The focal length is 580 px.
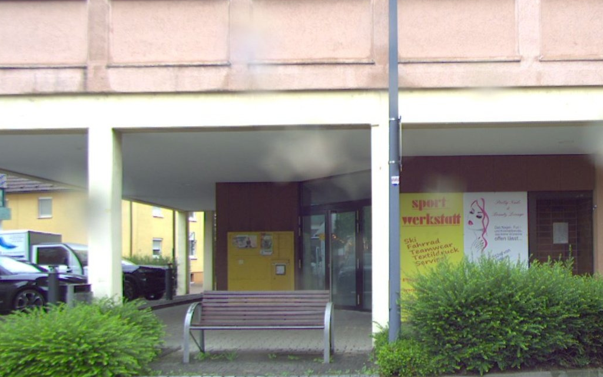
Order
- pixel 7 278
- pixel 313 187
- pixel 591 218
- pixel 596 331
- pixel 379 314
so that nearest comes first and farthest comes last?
pixel 596 331, pixel 379 314, pixel 591 218, pixel 7 278, pixel 313 187

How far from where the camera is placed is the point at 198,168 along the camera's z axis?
12.7 meters

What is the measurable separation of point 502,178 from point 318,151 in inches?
133

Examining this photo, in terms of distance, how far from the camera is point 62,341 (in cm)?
603

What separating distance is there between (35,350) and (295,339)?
384cm

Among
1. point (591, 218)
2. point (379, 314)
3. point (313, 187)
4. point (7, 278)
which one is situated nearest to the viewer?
point (379, 314)

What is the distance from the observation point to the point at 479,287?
6.12 metres

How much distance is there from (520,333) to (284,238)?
8.70m

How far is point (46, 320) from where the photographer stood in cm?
632

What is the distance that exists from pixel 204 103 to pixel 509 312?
5.00 metres

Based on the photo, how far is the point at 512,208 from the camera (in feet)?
34.0

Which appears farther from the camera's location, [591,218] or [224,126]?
[591,218]

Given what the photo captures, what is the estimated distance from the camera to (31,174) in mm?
13687

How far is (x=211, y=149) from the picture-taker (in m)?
10.5

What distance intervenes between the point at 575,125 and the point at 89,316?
273 inches

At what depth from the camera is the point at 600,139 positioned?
9.23m

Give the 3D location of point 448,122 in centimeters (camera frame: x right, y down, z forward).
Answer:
(207, -89, 812)

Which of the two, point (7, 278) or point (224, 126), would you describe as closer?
point (224, 126)

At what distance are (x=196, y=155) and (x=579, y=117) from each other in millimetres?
6637

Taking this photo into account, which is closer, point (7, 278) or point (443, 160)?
point (443, 160)

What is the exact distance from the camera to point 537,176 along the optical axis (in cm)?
1027

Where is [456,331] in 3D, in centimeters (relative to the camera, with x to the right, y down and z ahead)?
(166, 147, 603)

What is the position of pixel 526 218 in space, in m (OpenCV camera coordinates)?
(4.13, 0.50, 10.31)
